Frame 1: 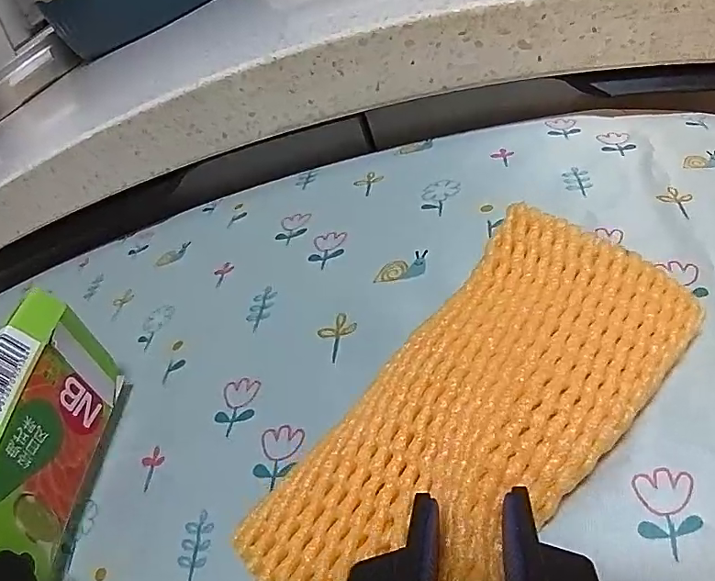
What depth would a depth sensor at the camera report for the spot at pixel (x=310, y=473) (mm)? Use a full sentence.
Along the camera's viewing axis, the spot at pixel (x=310, y=473) is 147 millimetres out.
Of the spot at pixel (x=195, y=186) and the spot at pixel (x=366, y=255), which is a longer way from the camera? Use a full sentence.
Out of the spot at pixel (x=195, y=186) and the spot at pixel (x=366, y=255), the one further from the camera is the spot at pixel (x=195, y=186).
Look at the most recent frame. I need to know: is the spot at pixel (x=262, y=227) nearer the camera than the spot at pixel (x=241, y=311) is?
No
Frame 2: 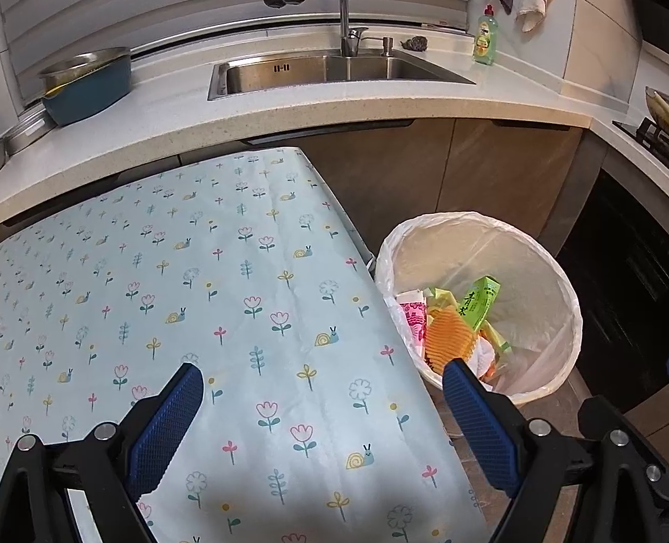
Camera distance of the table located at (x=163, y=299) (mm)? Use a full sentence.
Relative to the camera, the table located at (x=163, y=299) sits at a depth of 273 millimetres.
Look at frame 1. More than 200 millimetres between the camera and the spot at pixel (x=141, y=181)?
Yes
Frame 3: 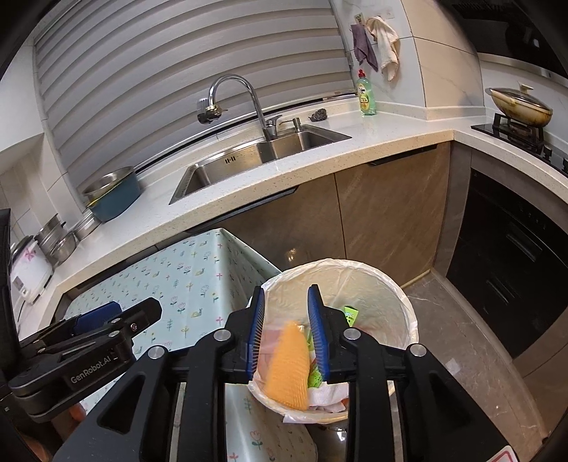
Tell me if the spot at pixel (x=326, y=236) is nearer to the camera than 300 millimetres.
No
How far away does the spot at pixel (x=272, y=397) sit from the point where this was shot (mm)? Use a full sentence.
The spot at pixel (x=272, y=397) lies at roughly 220 millimetres from the camera.
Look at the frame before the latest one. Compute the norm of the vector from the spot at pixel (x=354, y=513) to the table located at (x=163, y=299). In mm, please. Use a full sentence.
The 3D distance between the spot at pixel (x=354, y=513) and the table located at (x=163, y=299) comes to 245 millimetres.
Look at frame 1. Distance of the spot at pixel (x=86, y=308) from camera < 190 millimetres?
No
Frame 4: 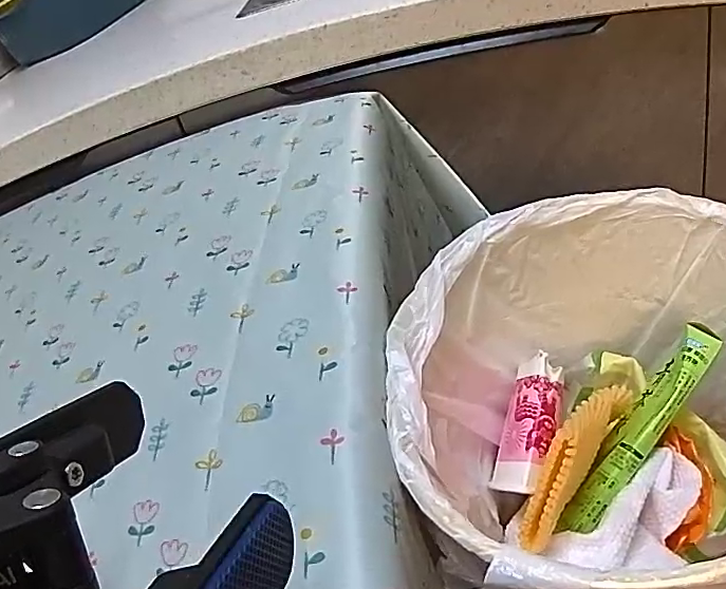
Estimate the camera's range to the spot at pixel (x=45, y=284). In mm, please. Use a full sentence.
Looking through the camera, the spot at pixel (x=45, y=284) is about 481 millimetres away.
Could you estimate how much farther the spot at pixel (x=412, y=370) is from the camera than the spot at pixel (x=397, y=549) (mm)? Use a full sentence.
The spot at pixel (x=412, y=370) sits deeper in the scene than the spot at pixel (x=397, y=549), by 75 millimetres.
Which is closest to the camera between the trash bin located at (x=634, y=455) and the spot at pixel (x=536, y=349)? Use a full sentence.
Of the trash bin located at (x=634, y=455) and the spot at pixel (x=536, y=349), the lower depth value goes to the trash bin located at (x=634, y=455).
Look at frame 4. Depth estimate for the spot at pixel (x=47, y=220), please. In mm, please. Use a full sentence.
From where the picture was taken, the spot at pixel (x=47, y=220) is about 578 millimetres away.
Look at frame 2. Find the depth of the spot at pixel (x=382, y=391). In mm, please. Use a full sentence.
The spot at pixel (x=382, y=391) lies at roughly 217 millimetres from the camera.
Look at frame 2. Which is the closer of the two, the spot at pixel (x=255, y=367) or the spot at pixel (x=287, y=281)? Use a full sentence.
Of the spot at pixel (x=255, y=367) and the spot at pixel (x=287, y=281), nearest the camera position is the spot at pixel (x=255, y=367).
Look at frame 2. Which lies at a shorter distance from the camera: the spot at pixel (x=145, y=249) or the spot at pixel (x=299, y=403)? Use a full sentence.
Between the spot at pixel (x=145, y=249) and the spot at pixel (x=299, y=403), the one closer to the camera is the spot at pixel (x=299, y=403).
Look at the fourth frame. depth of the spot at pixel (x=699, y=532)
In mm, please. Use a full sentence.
The range from the camera to the spot at pixel (x=699, y=532) is 317 millimetres.
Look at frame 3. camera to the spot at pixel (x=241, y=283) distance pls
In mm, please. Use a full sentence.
The estimated depth of the spot at pixel (x=241, y=283) from the camera is 438 millimetres.
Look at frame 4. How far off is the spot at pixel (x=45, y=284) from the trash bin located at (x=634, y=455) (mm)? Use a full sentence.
Going straight from the trash bin located at (x=634, y=455) to the spot at pixel (x=45, y=284) covers 443 millimetres.
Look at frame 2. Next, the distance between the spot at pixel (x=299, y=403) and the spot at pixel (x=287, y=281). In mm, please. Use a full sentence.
The spot at pixel (x=287, y=281) lies at a distance from the spot at pixel (x=299, y=403) of about 115 millimetres.
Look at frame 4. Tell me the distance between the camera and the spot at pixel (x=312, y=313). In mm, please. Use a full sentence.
By my estimate, the spot at pixel (x=312, y=313) is 344 millimetres from the camera.
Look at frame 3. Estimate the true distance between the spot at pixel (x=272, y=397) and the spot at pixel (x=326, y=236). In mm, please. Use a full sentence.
Going straight from the spot at pixel (x=272, y=397) to the spot at pixel (x=326, y=236) covers 490 millimetres.
